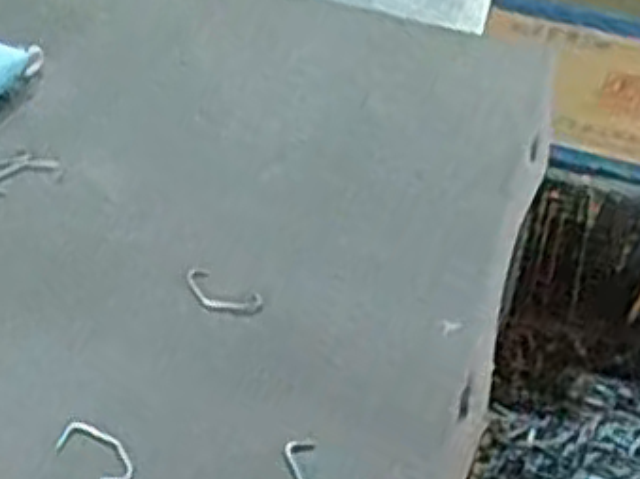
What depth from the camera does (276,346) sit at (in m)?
0.52

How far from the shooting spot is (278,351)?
1.698 feet

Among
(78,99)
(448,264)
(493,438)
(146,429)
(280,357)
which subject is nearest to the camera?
(146,429)

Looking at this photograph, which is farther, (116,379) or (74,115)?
(74,115)

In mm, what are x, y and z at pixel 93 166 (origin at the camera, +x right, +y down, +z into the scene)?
(-116, -37, 597)

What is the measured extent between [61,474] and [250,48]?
340 mm

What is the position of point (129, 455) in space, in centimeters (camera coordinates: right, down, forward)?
(-7.5, 8.6, 45.7)

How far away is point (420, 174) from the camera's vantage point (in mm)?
632

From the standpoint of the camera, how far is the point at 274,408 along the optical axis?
490 mm

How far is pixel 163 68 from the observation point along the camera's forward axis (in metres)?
0.68

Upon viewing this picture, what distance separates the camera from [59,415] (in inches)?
18.32

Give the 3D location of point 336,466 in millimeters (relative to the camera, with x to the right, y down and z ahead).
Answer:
(7, 91, 466)

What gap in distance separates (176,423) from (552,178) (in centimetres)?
36.2

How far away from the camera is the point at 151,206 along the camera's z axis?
57.8cm

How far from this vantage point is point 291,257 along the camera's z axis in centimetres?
55.9

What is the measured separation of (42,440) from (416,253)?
0.21 m

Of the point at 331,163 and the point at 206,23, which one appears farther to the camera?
the point at 206,23

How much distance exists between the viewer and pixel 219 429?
18.70 inches

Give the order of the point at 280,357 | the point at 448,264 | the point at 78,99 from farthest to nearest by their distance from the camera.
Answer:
the point at 78,99 > the point at 448,264 > the point at 280,357

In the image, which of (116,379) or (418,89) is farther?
(418,89)

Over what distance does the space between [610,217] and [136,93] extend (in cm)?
30.8

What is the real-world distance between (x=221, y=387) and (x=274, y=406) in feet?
0.08

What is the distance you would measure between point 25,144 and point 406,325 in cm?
22.1
